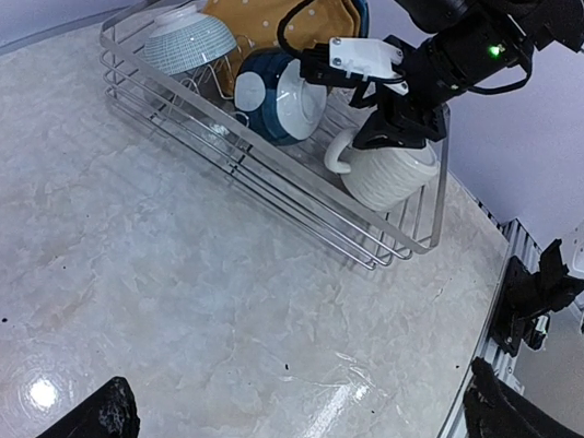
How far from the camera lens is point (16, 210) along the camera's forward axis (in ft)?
0.984

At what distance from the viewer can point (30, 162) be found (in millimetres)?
326

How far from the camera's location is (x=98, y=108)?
0.392m

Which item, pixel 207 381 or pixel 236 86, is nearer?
pixel 207 381

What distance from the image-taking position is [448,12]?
240mm

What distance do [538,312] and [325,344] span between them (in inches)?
14.57

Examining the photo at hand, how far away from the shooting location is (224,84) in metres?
0.440

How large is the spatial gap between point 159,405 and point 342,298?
22.8 cm

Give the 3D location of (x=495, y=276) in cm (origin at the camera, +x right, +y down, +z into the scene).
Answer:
(34.3, 9.9, 58.6)

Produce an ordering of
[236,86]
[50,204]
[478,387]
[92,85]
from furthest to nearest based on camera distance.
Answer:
[92,85] > [236,86] > [50,204] > [478,387]

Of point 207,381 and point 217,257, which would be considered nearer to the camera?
point 207,381

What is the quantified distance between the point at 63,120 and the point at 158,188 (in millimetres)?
136

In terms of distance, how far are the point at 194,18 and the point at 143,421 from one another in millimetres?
390

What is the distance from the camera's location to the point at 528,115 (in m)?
0.588

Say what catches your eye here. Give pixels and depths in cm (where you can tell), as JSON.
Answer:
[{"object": "rack", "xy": [381, 246]}, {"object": "blue-and-white dish", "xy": [277, 96], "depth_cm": 36.2}, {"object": "grey-teal cup", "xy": [189, 42], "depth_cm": 35.4}, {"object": "yellow dotted plate", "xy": [271, 1], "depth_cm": 41.0}]

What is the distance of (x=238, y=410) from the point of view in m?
0.314

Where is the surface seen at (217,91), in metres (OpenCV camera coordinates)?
(-0.093, -0.158, 0.456)

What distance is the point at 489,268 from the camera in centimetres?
58.6
